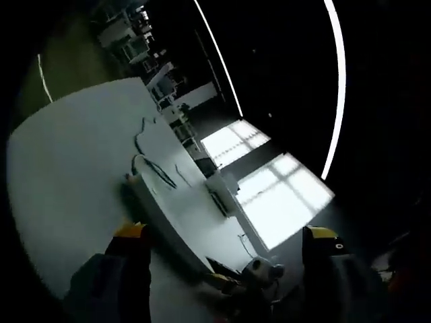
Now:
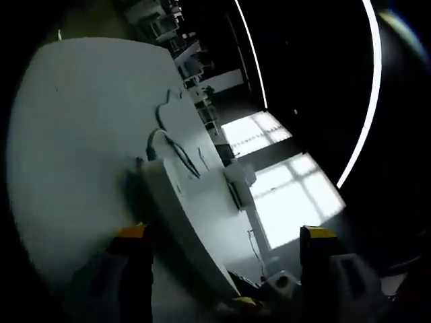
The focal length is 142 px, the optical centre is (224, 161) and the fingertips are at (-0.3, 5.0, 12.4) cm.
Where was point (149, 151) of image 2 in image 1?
[133, 170]
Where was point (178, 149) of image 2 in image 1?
[155, 167]
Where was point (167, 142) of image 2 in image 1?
[146, 163]
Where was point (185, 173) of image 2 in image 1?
[161, 184]
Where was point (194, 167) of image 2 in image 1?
[170, 179]
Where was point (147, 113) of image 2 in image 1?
[128, 141]
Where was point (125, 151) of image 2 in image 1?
[114, 168]
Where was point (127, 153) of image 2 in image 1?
[117, 170]
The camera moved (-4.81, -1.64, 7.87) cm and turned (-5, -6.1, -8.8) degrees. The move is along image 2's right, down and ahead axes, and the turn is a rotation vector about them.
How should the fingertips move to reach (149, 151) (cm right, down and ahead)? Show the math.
Same point in image 1: (133, 170)
Lens distortion: too large to triangulate
Depth ≈ 17.8 cm
Right of the camera ≈ -10.4 cm
Down from the camera ≈ -1.5 cm
From the fingertips = (right, down, depth) - fingertips = (-10.4, -1.5, 17.8) - (-0.3, 5.0, 12.4) = (-10.1, -6.5, 5.4) cm
Would closing now pinch that exact spot? no
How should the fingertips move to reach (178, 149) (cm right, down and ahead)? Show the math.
Same point in image 1: (155, 167)
Lens distortion: small
Without the rotation = (155, 167) rotated by (5, 6.1, 8.8) degrees = (173, 146)
Shift in x = 173 - 178 = -5 px, too small to triangulate
Depth ≈ 32.2 cm
Right of the camera ≈ -10.7 cm
Down from the camera ≈ -2.8 cm
From the fingertips = (right, down, depth) - fingertips = (-10.7, -2.8, 32.2) - (-0.3, 5.0, 12.4) = (-10.4, -7.8, 19.8) cm
Would closing now pinch that exact spot? no
